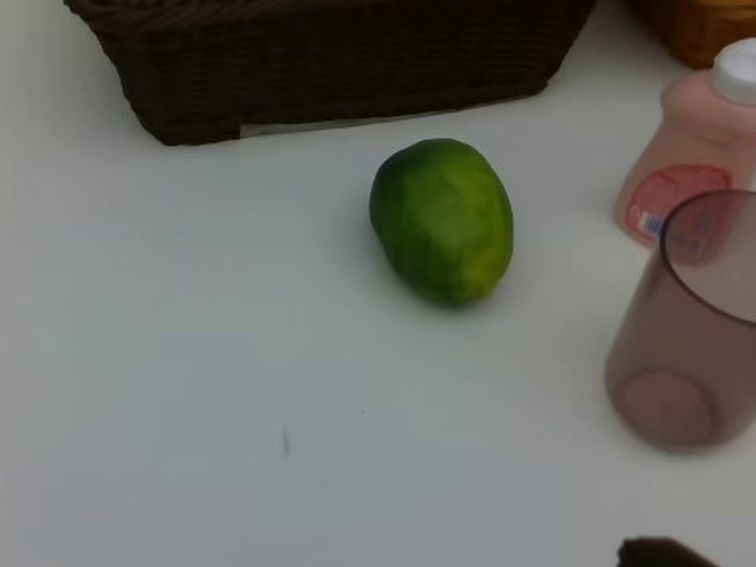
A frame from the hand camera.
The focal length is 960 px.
How far is the green fruit at pixel [443, 219] from the dark basket at pixel [340, 34]? Spell it out.
Answer: five inches
Before the grasp: does the green fruit fit within a 5 inches grip aperture? (Y/N)
Answer: Y
How far does the camera sit from the cup? Spell it out.
Answer: fourteen inches
